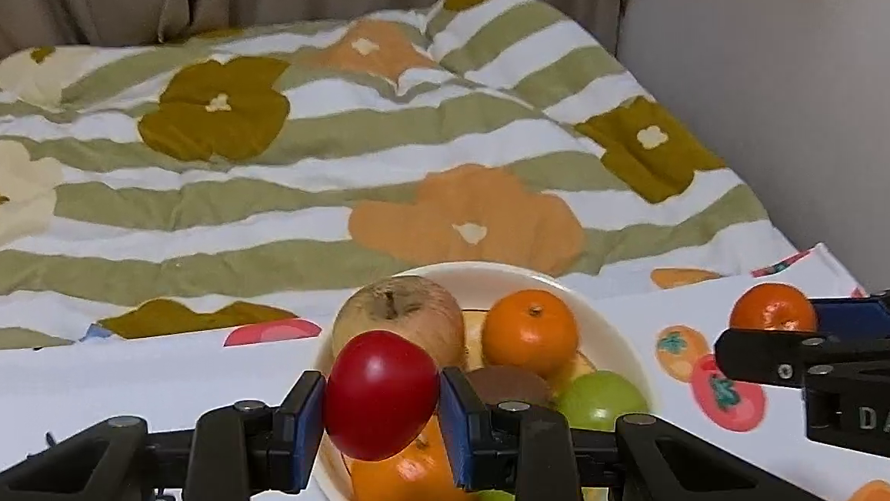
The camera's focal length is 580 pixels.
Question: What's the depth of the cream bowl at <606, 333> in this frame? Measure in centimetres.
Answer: The depth is 33.2 centimetres.

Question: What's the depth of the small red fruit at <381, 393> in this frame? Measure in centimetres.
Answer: The depth is 13.8 centimetres.

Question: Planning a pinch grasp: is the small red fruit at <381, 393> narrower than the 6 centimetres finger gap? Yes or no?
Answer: yes

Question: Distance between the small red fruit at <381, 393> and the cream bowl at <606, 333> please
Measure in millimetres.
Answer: My estimate is 238 millimetres.

